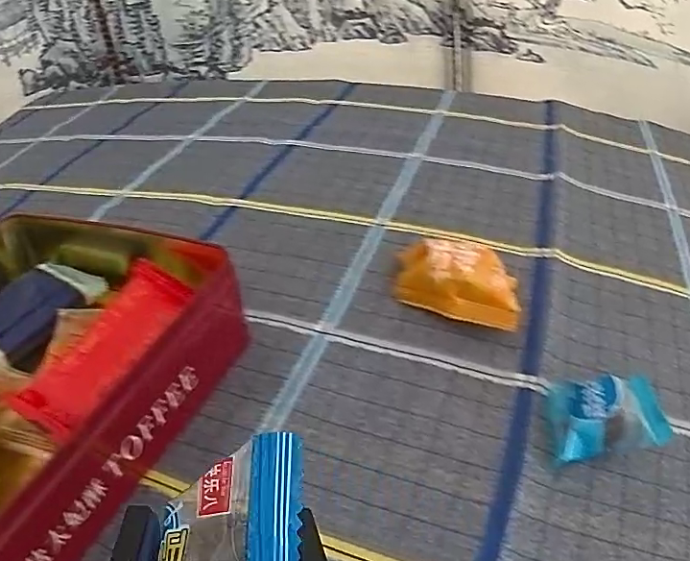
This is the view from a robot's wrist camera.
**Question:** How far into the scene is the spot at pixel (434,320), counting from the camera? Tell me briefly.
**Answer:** Close to 30.4 centimeters.

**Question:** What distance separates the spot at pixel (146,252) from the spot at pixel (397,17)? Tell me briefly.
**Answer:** Around 53.9 centimeters.

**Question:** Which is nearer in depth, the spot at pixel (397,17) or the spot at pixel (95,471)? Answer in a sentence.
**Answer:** The spot at pixel (95,471) is closer to the camera.

